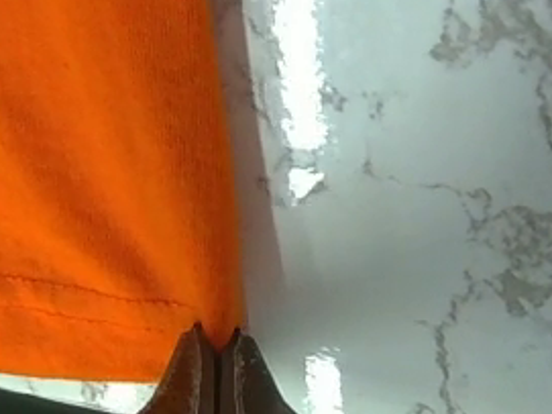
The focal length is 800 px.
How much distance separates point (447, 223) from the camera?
0.419 feet

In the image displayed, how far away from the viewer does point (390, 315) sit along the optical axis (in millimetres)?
139

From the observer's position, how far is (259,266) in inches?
5.69

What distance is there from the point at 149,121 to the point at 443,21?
0.165ft

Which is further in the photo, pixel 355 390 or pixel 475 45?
pixel 355 390

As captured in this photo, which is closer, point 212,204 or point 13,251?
point 212,204

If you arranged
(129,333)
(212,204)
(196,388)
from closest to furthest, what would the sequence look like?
(196,388), (212,204), (129,333)

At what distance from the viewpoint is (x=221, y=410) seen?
11.0 cm

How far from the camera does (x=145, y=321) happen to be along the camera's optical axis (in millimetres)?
155

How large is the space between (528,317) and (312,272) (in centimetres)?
3.7

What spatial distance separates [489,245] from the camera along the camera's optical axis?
0.13 metres

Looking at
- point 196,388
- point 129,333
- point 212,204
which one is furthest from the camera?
point 129,333

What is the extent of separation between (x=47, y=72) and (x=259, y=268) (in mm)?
52

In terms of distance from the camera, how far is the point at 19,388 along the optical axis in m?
0.18

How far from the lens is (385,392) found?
0.15 meters

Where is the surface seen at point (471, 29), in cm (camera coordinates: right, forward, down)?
(2.7, 11.4, -2.5)

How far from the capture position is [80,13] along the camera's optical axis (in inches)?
5.20

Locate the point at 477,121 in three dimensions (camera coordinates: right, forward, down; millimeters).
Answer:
(29, 119, -12)

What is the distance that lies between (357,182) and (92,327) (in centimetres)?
6.5

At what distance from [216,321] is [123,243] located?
23mm

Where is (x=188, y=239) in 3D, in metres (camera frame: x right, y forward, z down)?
(-0.016, 0.141, 0.006)

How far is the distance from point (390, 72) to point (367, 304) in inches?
1.65

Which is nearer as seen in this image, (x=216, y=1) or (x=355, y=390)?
(x=216, y=1)
